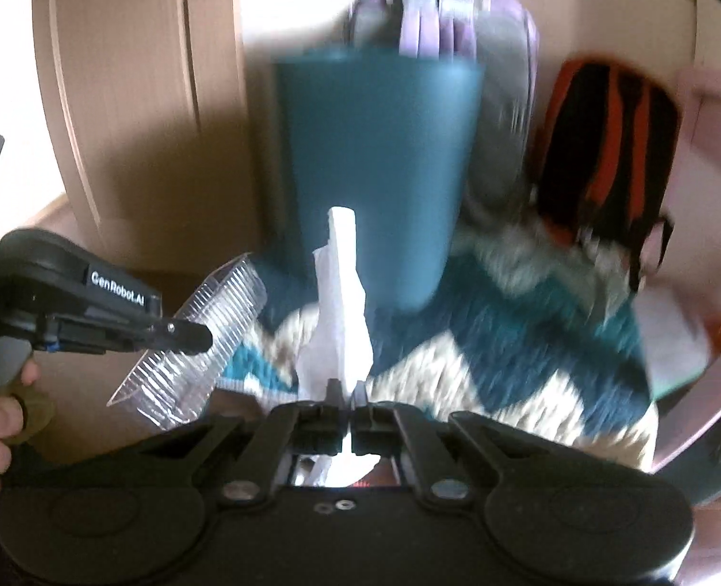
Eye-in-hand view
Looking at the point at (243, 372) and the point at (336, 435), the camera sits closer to the point at (336, 435).
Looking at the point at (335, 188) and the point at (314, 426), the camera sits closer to the point at (314, 426).
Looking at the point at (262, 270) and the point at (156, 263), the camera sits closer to the point at (262, 270).
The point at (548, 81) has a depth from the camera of 53.7 centimeters.
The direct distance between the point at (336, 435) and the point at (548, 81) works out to 74.1 centimeters.
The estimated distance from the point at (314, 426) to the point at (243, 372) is 48.6 centimeters.
